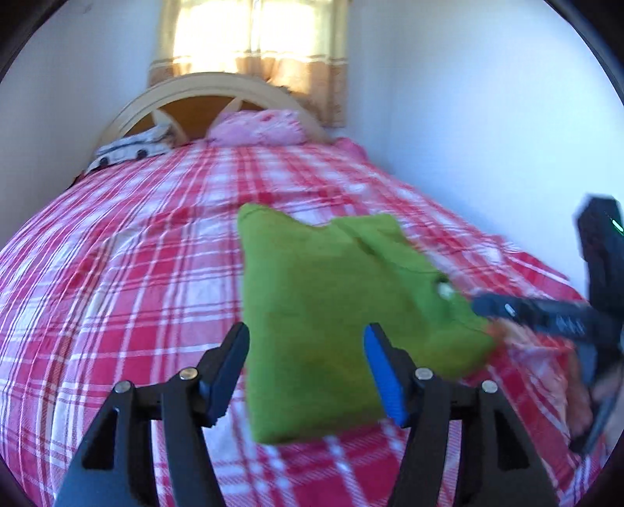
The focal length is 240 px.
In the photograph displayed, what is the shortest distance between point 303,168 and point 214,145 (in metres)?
0.74

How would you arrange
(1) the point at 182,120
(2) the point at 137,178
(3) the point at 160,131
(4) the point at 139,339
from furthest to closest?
(1) the point at 182,120
(3) the point at 160,131
(2) the point at 137,178
(4) the point at 139,339

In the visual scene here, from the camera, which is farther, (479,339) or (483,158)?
(483,158)

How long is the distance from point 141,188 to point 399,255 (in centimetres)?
73.7

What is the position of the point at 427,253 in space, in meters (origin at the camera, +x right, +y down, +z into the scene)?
(0.198, -0.021, 0.348)

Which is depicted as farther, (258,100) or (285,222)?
(258,100)

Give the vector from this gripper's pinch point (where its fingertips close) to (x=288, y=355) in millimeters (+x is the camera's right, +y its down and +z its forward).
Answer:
(-10, 21, 13)

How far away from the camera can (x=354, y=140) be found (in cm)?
177.6

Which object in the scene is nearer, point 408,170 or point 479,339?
point 479,339

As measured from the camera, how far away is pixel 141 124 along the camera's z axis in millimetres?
1190

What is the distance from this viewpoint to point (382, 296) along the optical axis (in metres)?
0.20

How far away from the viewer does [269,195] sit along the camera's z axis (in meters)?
0.48

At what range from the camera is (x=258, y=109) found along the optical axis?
1403 mm

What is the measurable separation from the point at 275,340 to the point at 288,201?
1.217ft

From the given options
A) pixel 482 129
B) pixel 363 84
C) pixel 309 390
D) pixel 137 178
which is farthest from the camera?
pixel 363 84

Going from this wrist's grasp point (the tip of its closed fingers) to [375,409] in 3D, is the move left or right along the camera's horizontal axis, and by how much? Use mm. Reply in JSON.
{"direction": "right", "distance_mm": 46}

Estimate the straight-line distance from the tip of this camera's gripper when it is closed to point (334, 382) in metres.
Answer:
0.04

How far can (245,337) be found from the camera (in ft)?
0.35

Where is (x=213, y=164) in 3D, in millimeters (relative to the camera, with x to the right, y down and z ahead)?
(-333, -370, 772)

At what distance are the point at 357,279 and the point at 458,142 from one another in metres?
1.60

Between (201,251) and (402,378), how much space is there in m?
0.32

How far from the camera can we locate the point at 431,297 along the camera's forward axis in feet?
0.62

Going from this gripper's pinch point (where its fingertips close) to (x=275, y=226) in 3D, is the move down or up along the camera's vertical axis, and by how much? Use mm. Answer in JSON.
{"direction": "up", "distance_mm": 81}

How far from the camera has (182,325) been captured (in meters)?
0.21

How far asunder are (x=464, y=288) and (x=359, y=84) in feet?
6.46

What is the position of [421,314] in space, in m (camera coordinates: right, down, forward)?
(0.101, 0.042, 0.186)

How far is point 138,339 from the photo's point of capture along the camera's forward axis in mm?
189
